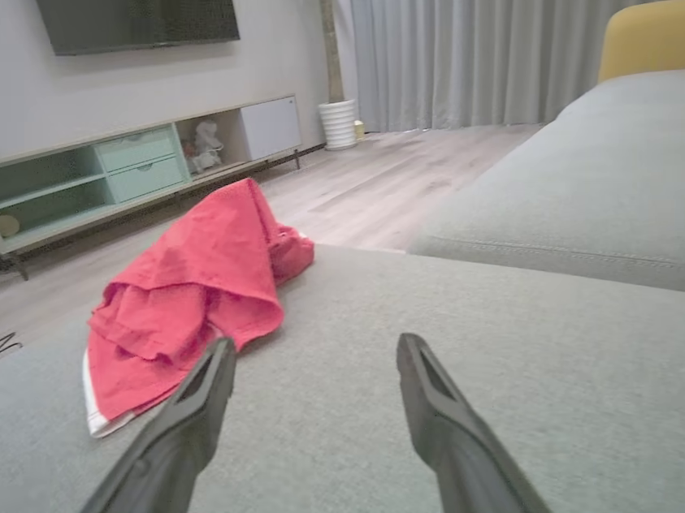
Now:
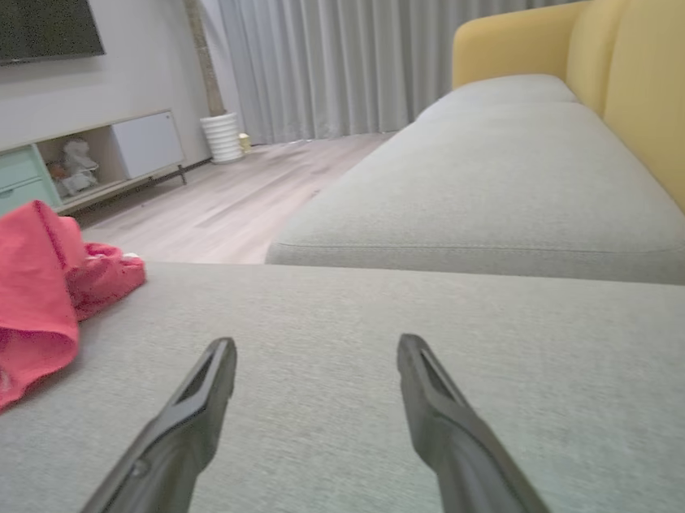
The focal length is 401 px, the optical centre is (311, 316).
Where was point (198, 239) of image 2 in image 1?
[312, 224]
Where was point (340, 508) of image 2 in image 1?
[601, 507]
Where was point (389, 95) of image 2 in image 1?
[520, 85]
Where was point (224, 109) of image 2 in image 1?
[343, 95]
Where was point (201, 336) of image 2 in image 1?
[394, 320]
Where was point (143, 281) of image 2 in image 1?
[312, 261]
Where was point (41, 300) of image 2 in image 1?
[249, 269]
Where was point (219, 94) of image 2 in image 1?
[341, 81]
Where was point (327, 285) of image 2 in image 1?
[512, 284]
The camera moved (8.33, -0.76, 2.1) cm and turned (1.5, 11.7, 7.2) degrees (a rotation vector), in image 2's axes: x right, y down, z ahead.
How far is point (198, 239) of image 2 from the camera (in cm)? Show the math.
Same point in image 1: (312, 224)
Lens distortion: small
Corrected for the turn = (312, 224) rotated by (-1.5, -11.7, -7.2) degrees = (218, 239)
Shift in x = 218 - 198 = 20 px
Pixels from centre = 218 - 311 = -93 px
Depth = (focal length · move right - pixels from centre · move ahead) / shift = (401 · 8.33 - (-93) · 2.1) / 20 = (3340.33 - (-195.3)) / 20 = 3535.63 / 20 = 176.8 cm
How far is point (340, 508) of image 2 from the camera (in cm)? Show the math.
Same point in image 1: (601, 507)
Lens distortion: too large to triangulate
Depth by eye ≈ 16.3 cm
